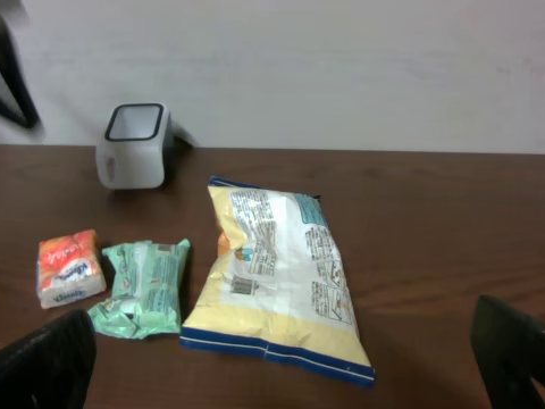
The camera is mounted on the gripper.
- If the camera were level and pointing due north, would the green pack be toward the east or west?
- west
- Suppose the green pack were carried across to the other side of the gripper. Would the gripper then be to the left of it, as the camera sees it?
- yes
